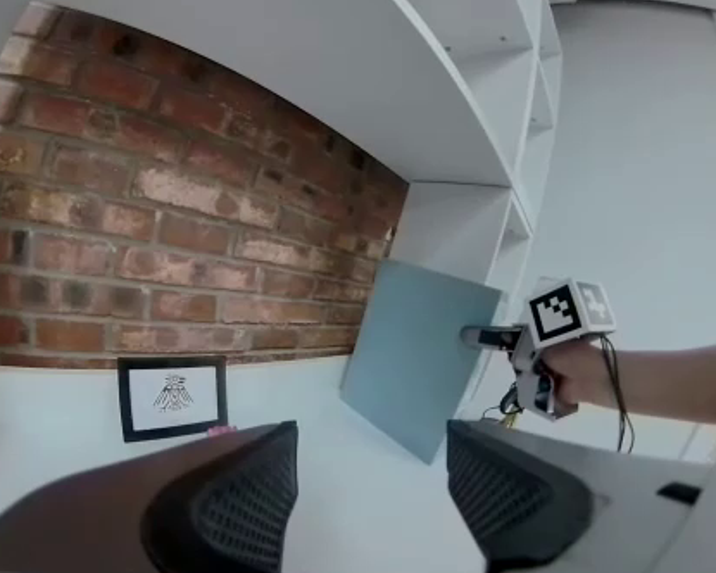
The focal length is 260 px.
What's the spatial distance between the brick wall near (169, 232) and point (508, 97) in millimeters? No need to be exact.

639 millimetres.

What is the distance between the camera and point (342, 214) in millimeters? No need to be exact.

559 millimetres.

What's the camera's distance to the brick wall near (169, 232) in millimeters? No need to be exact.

344 millimetres.

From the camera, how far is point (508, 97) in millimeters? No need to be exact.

397 millimetres.

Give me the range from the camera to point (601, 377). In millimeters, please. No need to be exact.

198 millimetres.

